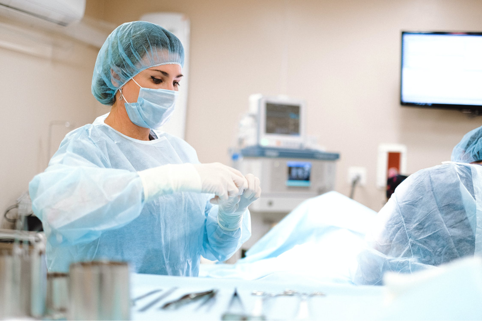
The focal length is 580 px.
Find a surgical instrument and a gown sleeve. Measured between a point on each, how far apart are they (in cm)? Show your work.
Surgical instrument: at (189, 299), depth ~ 110.9 cm
Gown sleeve: at (84, 193), depth ~ 118.4 cm
Offset across the image ~ 29.7 cm
Depth offset = 118.4 - 110.9 = 7.5 cm
Distance = sqrt(offset across the image**2 + depth offset**2) = sqrt(29.7**2 + 7.5**2) = 30.6 cm
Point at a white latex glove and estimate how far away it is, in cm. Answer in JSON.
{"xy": [192, 180], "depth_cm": 123.7}
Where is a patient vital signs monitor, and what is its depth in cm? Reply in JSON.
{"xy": [278, 121], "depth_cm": 280.4}
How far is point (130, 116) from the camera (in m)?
1.476
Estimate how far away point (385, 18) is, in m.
3.225
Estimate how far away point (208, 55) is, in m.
3.294
